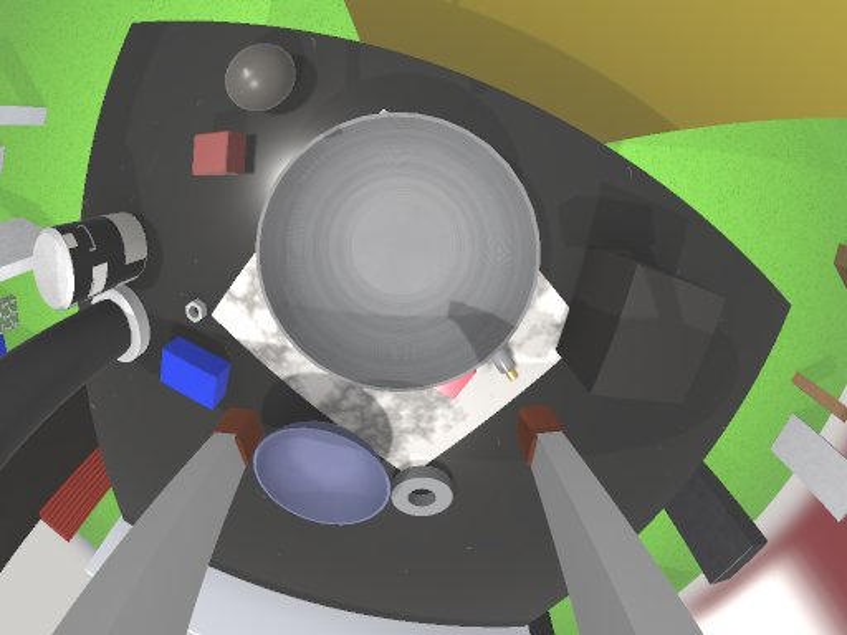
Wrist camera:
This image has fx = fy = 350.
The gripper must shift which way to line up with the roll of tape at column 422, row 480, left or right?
right
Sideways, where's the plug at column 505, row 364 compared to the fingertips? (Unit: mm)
89 mm to the right
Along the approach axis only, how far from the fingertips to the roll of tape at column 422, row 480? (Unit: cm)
18.1 cm
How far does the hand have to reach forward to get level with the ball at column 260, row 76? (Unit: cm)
15.9 cm
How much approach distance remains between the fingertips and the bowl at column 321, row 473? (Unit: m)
0.196 m
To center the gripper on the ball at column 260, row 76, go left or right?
left
